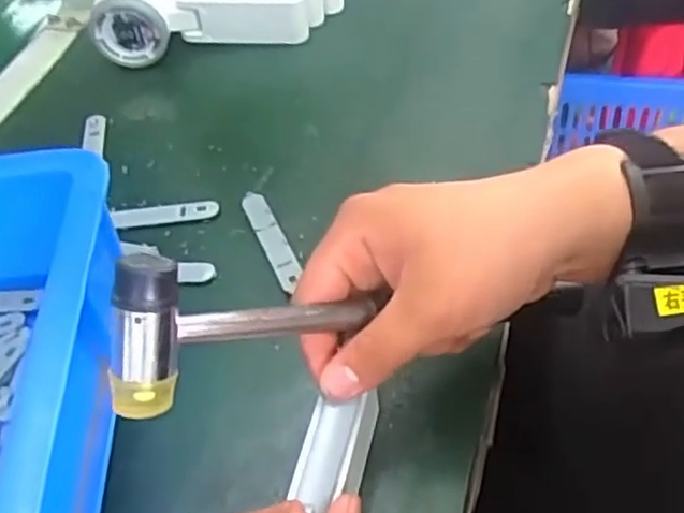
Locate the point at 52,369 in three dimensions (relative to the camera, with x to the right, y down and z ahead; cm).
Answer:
(-14.6, 5.8, 38.5)

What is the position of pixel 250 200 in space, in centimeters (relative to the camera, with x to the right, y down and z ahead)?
(-6.0, -3.7, 50.1)

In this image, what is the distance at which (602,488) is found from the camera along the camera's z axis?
0.530 metres

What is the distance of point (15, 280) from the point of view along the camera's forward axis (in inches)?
18.15

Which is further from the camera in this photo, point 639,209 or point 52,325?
point 52,325

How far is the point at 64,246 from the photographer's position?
1.324ft

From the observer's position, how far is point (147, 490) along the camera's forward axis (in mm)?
375

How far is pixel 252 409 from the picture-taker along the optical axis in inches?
15.53

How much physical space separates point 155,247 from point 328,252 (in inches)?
7.38

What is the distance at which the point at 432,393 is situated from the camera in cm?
39.0

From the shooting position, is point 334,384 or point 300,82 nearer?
point 334,384

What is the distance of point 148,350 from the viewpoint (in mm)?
282

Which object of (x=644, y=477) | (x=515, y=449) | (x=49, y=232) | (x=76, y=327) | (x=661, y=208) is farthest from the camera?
(x=515, y=449)

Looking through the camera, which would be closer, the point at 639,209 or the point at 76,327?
the point at 639,209

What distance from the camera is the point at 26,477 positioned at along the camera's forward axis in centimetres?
35.7

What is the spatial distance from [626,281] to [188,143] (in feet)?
1.122

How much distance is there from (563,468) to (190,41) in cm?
44.8

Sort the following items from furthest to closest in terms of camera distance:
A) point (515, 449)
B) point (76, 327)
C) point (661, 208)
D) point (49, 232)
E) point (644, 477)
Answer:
point (515, 449), point (644, 477), point (49, 232), point (76, 327), point (661, 208)

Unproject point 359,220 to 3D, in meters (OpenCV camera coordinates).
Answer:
(0.008, -0.016, 0.330)

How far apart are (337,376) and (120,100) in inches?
14.42

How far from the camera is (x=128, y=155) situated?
54.3 centimetres

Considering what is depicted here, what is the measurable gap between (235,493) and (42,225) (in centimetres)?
18.7

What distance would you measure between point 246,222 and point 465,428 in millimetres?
202
